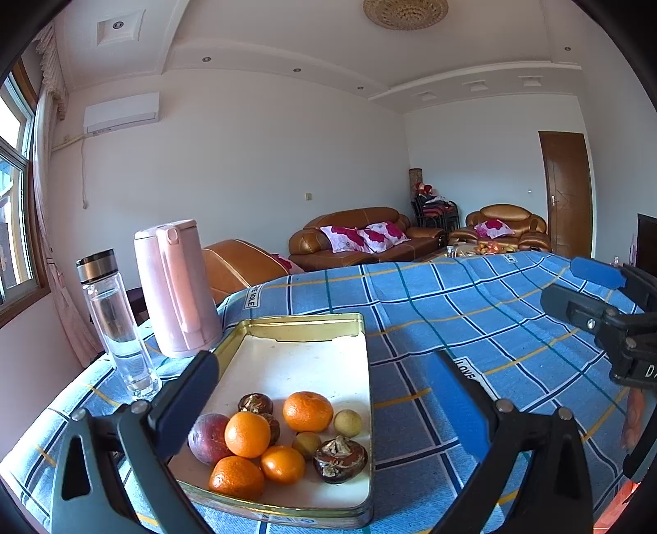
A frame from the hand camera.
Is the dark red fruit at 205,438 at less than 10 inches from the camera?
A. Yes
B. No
A. Yes
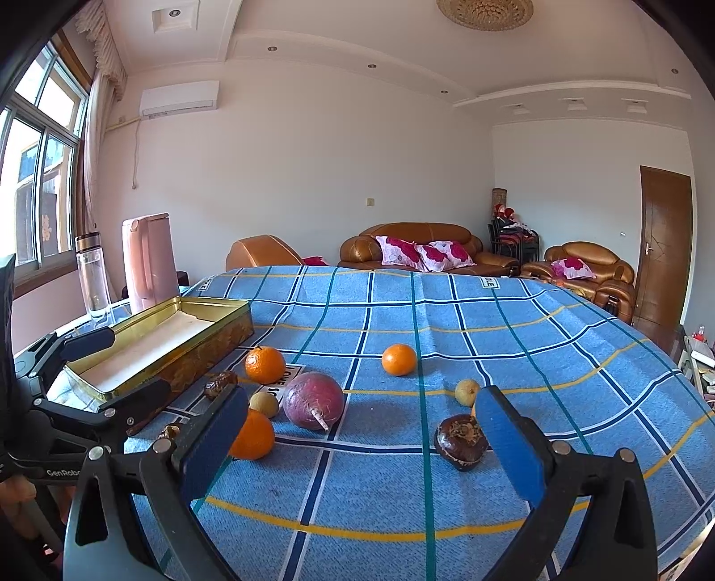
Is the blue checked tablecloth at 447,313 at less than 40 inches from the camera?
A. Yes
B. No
A. Yes
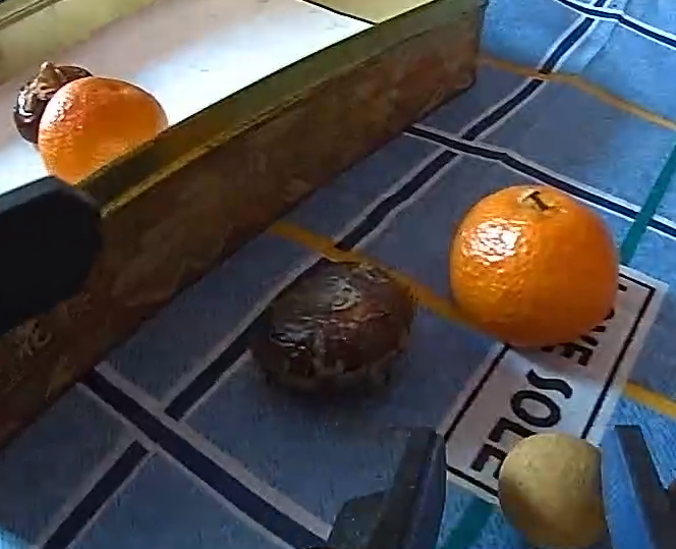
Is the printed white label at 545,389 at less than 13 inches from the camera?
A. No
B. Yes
B. Yes
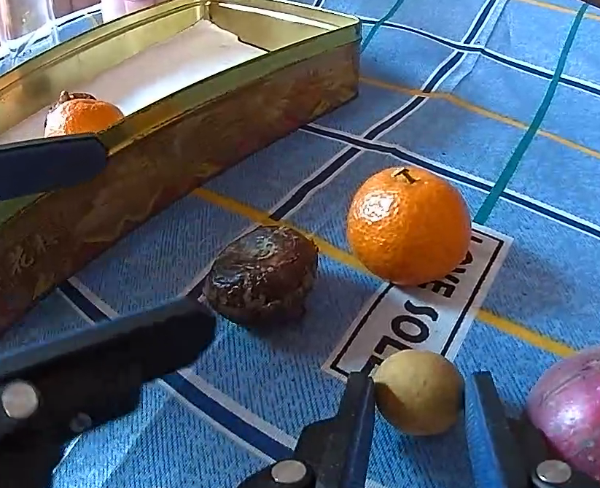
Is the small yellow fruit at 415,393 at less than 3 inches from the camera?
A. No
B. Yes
A. No
